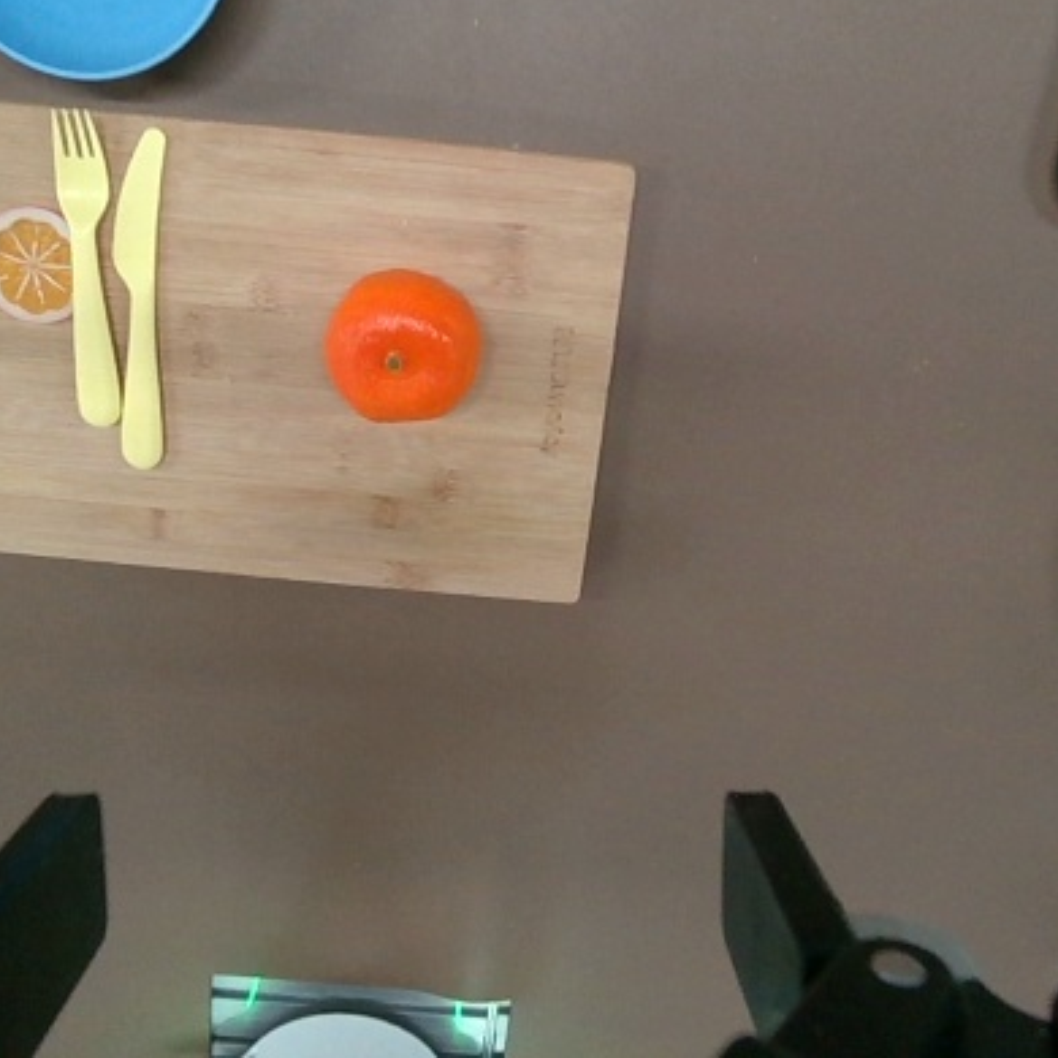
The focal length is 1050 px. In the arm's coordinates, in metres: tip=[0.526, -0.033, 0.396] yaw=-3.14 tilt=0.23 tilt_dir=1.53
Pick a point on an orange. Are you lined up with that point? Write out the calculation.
Orange: pixel (405, 337)
Spot straight below the gripper: (467, 310)
Gap right in the picture ≈ -0.028 m
Gap up in the picture ≈ -0.006 m
Picture right, in the arm's axes = (cos(yaw), sin(yaw)) = (cos(-3.14), sin(-3.14)) = (-1.000, -0.002)
Picture up, in the arm's axes = (-sin(yaw), cos(yaw)) = (0.002, -1.000)
Move = gap right · picture right + gap up · picture up = -0.028 · (-1.000, -0.002) + (-0.006) · (0.002, -1.000) = (0.028, 0.006) m
New position = tip + move = (0.526, -0.033) + (0.028, 0.006) = (0.554, -0.027) m
Distance to move = √(0.028² + 0.006²) = 0.029 m
Lined up (within 0.02 m)? 0.029 ≥ 0.02, so no
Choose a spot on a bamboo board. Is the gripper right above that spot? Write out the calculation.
Bamboo board: pixel (278, 486)
Spot straight below the gripper: (467, 310)
Gap right in the picture ≈ -0.106 m
Gap up in the picture ≈ -0.101 m
Picture right, in the arm's axes = (cos(yaw), sin(yaw)) = (cos(-3.14), sin(-3.14)) = (-1.000, -0.002)
Picture up, in the arm's axes = (-sin(yaw), cos(yaw)) = (0.002, -1.000)
Move = gap right · picture right + gap up · picture up = -0.106 · (-1.000, -0.002) + (-0.101) · (0.002, -1.000) = (0.106, 0.101) m
New position = tip + move = (0.526, -0.033) + (0.106, 0.101) = (0.632, 0.068) m
Distance to move = √(0.106² + 0.101²) = 0.146 m
Lined up (within 0.02 m)? 0.146 ≥ 0.02, so no
